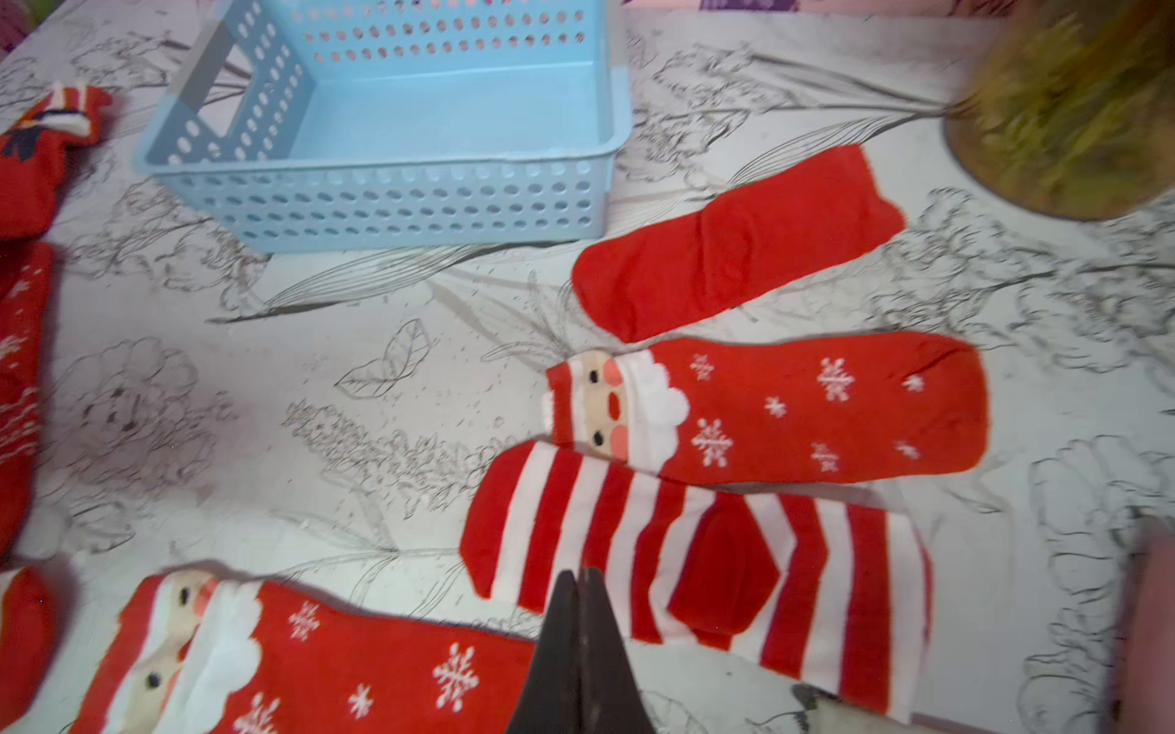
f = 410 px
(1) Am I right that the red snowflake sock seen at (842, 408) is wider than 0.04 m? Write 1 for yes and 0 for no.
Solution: 1
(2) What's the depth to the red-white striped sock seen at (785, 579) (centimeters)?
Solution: 20.0 cm
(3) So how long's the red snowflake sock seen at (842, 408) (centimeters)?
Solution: 24.7 cm
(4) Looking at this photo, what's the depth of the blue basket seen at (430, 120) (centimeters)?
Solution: 36.2 cm
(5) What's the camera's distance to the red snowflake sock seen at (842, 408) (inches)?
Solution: 9.6 in
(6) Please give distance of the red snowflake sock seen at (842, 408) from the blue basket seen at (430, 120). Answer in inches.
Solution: 15.0 in
